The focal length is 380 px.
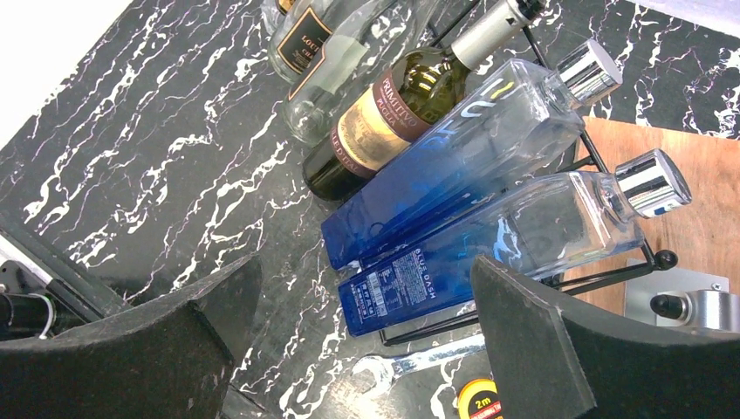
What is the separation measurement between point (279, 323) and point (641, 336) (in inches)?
16.88

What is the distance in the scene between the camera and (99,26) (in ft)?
2.025

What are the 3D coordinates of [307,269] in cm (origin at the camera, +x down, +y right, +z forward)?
(6.8, -7.7, 46.4)

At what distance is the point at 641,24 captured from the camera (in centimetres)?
51.0

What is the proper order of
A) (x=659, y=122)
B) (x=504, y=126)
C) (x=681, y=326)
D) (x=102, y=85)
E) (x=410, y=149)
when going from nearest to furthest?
(x=504, y=126) < (x=410, y=149) < (x=681, y=326) < (x=659, y=122) < (x=102, y=85)

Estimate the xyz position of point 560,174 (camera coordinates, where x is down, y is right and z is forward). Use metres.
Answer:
(-0.023, 0.110, 0.219)

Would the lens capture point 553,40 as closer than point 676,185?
No

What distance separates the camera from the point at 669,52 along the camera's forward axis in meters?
0.494

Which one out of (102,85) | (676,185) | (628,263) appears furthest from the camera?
(102,85)

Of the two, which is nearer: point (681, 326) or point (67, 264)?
point (681, 326)

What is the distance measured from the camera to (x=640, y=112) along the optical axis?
1.557 feet

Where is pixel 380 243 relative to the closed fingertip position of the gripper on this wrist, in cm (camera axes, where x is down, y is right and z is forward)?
(0.9, 1.2, 21.3)

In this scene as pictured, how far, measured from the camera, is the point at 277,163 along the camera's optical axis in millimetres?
510

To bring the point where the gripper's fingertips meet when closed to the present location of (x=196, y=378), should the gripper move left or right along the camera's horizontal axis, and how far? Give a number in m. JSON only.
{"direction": "left", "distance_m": 0.042}

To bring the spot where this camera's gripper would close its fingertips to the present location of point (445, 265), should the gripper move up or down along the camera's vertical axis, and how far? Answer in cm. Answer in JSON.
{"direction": "down", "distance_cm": 2.1}

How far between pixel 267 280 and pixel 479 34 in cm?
35.2

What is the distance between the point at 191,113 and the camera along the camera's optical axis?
1.799 feet

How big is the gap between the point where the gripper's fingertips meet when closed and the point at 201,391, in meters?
0.072

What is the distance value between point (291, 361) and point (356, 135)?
26.7cm

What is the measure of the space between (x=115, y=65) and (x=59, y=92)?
0.096 meters

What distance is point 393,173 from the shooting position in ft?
1.100

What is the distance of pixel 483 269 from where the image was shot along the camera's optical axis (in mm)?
133

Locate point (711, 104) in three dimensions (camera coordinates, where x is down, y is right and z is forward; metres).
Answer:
(-0.136, 0.426, 0.468)

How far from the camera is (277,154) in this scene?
51.3 cm

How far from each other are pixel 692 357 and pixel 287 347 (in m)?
0.439

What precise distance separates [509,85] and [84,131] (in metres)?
0.609

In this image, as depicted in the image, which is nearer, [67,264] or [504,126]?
[504,126]
